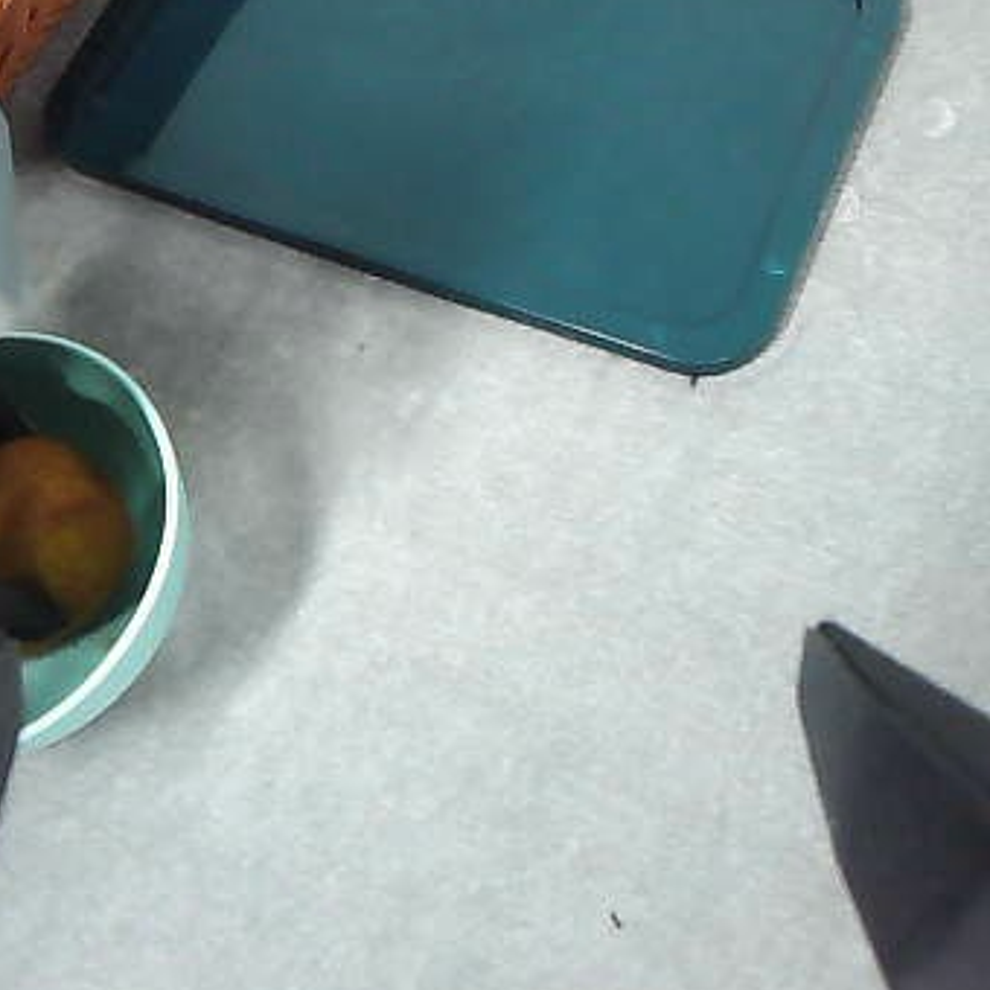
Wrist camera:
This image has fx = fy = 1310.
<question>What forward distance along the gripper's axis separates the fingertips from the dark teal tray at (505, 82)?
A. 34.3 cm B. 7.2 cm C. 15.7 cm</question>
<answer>A.</answer>
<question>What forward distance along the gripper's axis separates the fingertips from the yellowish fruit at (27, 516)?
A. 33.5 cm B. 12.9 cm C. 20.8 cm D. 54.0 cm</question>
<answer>C.</answer>
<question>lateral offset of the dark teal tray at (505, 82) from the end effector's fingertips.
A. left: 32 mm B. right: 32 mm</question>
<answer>B.</answer>
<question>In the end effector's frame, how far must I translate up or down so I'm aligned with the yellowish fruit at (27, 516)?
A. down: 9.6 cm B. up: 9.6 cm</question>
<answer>A.</answer>
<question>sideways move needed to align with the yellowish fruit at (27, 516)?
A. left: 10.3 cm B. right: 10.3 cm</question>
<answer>A.</answer>
